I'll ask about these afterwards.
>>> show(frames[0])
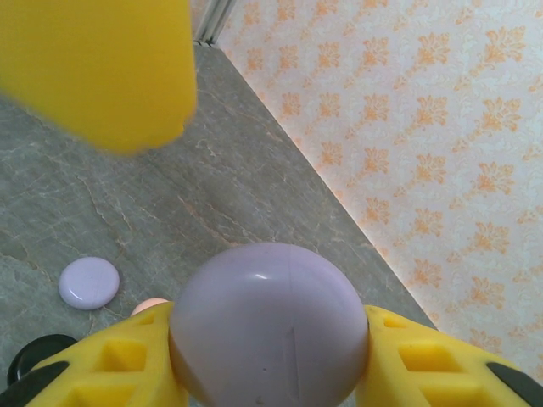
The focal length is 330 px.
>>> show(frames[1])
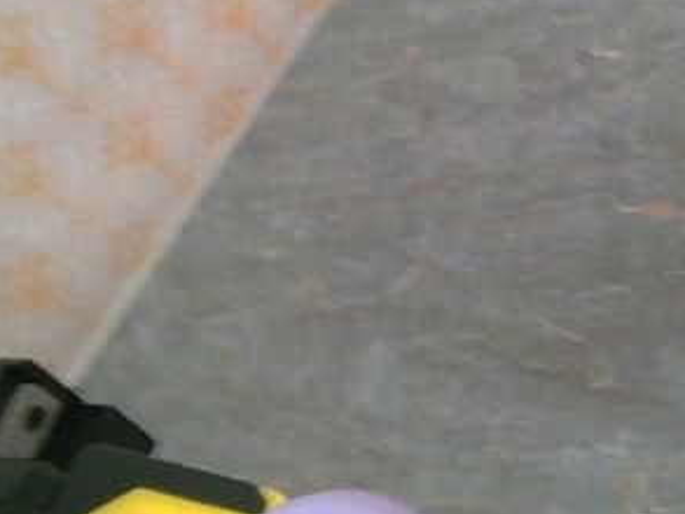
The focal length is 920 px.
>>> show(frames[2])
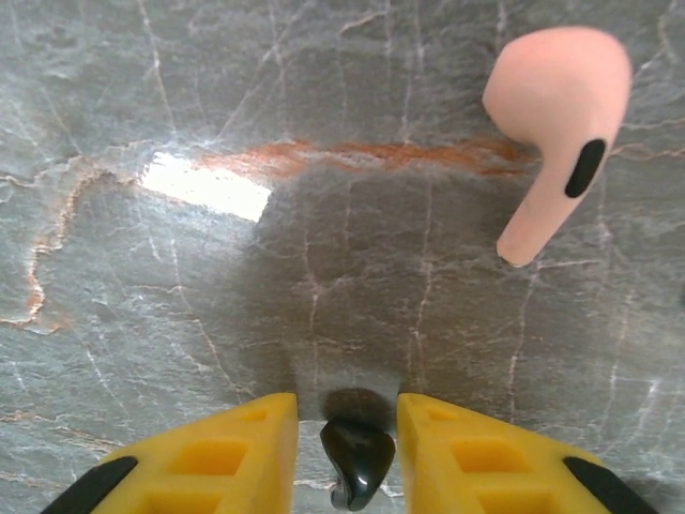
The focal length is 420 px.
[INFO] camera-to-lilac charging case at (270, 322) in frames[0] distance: 70 mm.
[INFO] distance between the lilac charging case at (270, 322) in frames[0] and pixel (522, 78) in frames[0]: 558 mm.
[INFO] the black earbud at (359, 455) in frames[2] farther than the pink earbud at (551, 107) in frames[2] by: 34 mm.
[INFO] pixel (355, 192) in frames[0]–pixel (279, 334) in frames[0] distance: 605 mm.
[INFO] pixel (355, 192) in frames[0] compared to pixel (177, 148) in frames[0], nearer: Pixel (177, 148) in frames[0].
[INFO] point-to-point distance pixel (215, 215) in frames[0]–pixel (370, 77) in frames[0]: 376 mm.
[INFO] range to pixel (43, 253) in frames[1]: 780 mm.
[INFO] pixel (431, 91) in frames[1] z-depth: 641 mm.
